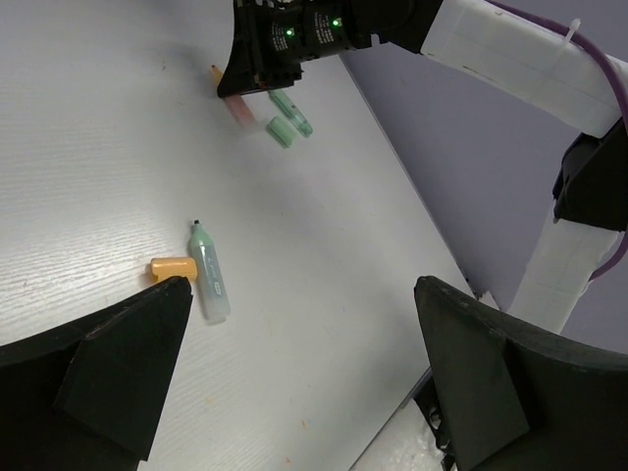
(1) What distance is there between the point at <381, 395> and the point at <546, 257>?
A: 9.8 inches B: 14.0 inches
Solution: A
(2) What distance is there between the point at <504, 195> and the point at <485, 58>?
A: 10.1 inches B: 18.3 inches
Solution: B
(3) What distance is there between the point at <475, 453> and the point at <218, 281>?
A: 6.6 inches B: 12.3 inches C: 42.4 inches D: 22.8 inches
Solution: B
(4) Work out which of the point at <113, 405> and the point at <218, 281> is closer to the camera.
A: the point at <218, 281> B: the point at <113, 405>
Solution: B
(5) Pick the nearer of the point at <546, 257> and the point at <475, 453>.
A: the point at <546, 257> B: the point at <475, 453>
Solution: B
(6) What's the depth to the point at <504, 195>?
A: 29.3 inches B: 187.6 inches C: 101.1 inches D: 54.4 inches
Solution: A
(7) Seen from the camera, which is farther off, the point at <381, 395> or the point at <485, 58>?
A: the point at <485, 58> B: the point at <381, 395>
Solution: B
